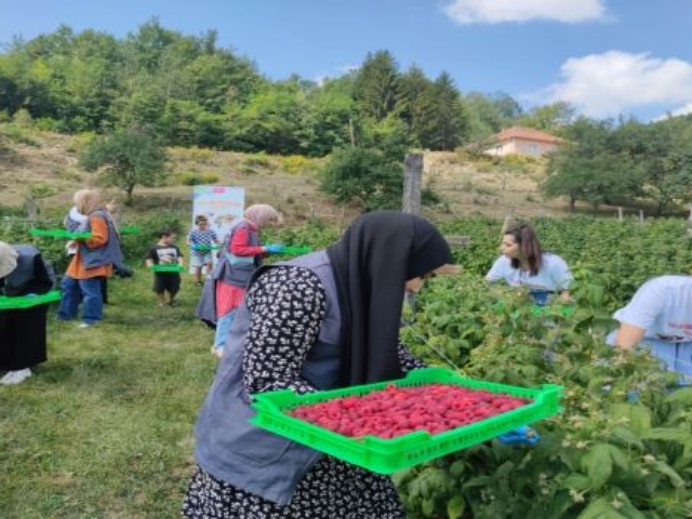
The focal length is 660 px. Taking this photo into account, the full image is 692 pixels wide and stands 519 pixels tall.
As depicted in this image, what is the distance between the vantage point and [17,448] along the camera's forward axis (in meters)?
4.06

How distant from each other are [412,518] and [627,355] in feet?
3.76

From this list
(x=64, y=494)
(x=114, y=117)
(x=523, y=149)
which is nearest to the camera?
(x=64, y=494)

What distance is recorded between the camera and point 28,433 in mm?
4294

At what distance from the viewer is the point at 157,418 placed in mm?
4682

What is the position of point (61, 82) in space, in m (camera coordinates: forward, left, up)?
(51.44, 22.55, 14.03)

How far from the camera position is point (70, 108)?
156 feet

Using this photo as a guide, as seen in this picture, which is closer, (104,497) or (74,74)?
(104,497)

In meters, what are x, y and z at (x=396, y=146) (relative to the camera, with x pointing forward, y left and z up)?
(26.18, -2.00, 4.51)

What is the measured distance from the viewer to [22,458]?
3932 millimetres

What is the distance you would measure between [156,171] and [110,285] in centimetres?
1476

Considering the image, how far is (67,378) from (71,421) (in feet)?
3.44

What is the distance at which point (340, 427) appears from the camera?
1.53 metres

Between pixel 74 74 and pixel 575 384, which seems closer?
pixel 575 384

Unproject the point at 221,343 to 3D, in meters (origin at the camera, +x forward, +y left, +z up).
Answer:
(6.15, 1.17, -0.79)

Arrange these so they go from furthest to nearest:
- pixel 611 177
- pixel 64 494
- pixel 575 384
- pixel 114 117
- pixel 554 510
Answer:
pixel 114 117, pixel 611 177, pixel 64 494, pixel 575 384, pixel 554 510

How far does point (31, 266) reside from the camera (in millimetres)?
5096

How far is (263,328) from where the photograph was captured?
68.8 inches

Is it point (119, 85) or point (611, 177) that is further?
point (119, 85)

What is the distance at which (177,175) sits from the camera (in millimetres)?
31251

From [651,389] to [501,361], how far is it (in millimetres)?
668

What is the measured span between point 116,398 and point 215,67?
191ft

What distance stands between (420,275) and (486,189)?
37.7 metres
